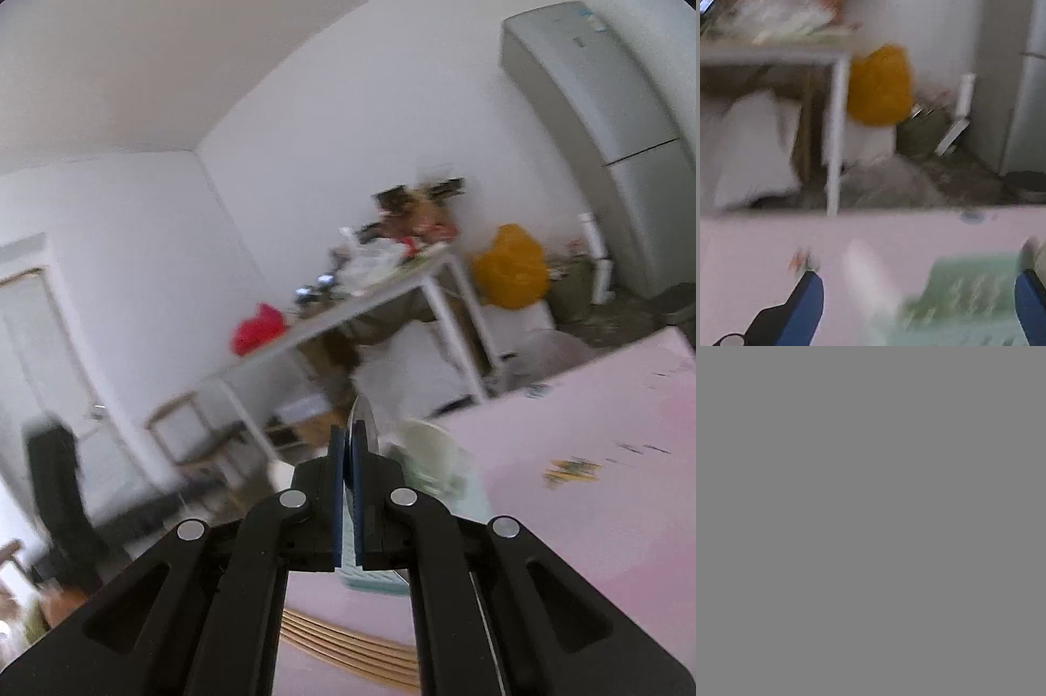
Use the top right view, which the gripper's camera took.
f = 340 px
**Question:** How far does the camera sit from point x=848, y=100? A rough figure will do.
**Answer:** 1.74m

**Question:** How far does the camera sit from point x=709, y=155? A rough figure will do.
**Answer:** 1.31m

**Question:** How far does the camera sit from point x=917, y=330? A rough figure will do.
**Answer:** 0.17m

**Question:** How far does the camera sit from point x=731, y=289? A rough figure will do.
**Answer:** 0.37m

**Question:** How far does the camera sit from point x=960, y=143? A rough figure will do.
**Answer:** 2.34m

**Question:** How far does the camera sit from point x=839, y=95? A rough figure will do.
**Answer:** 0.92m

